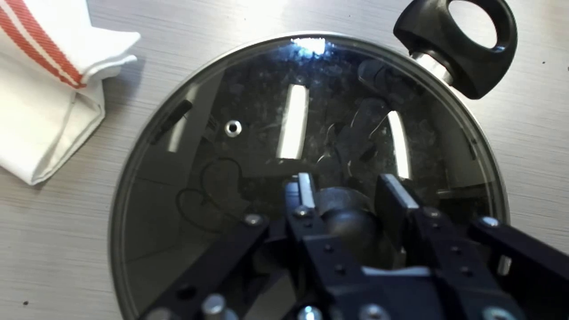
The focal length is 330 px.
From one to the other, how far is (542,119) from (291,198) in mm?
330

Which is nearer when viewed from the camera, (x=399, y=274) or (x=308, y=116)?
(x=399, y=274)

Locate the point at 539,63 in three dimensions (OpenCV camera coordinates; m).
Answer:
(0.265, -0.102, 0.340)

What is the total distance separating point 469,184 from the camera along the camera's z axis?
20.8 cm

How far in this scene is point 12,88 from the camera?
0.267 meters

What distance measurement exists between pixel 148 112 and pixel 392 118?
0.686 ft

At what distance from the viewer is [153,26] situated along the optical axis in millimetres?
295

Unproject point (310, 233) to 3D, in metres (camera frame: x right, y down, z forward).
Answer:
(0.009, 0.025, 0.112)

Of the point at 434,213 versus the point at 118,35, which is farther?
the point at 118,35

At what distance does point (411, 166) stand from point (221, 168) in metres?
0.119

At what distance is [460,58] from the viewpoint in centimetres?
21.7

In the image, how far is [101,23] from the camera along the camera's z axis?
0.290 m

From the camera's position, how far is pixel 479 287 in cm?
8.1

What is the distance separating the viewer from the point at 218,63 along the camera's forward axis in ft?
0.659

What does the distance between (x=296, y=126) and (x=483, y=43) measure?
257mm

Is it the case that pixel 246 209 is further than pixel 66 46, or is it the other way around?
pixel 66 46

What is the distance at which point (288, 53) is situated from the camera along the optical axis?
8.04 inches
